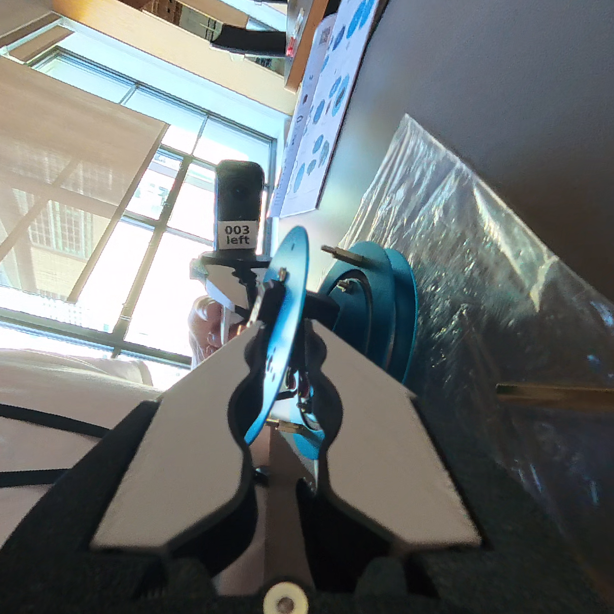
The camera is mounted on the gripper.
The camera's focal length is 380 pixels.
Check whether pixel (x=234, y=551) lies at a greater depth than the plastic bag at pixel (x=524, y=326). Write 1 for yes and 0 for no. 0
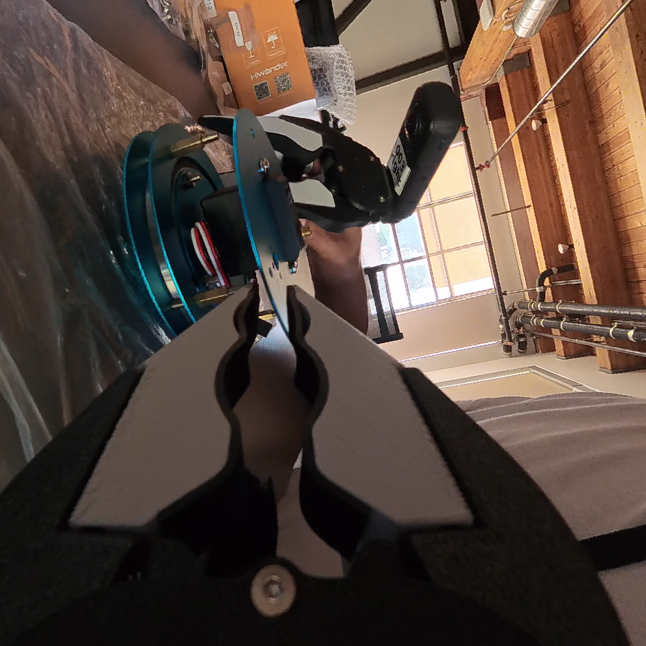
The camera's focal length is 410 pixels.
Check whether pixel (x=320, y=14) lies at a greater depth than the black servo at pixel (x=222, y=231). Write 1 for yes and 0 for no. 1
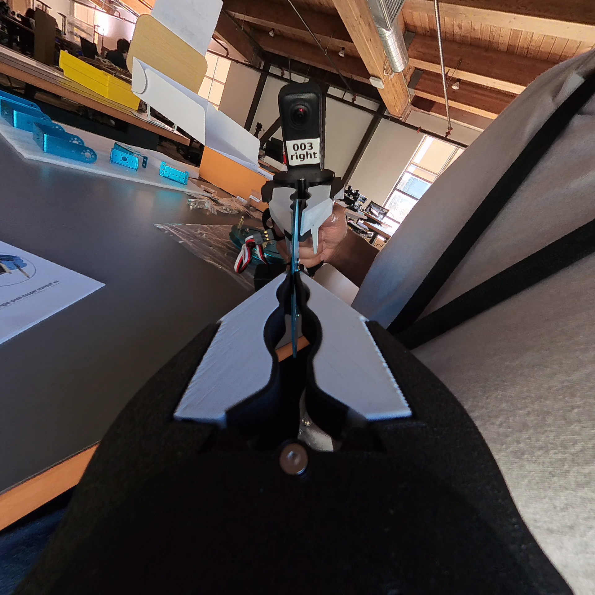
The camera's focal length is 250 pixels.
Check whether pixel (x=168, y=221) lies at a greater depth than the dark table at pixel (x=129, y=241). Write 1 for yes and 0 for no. 1
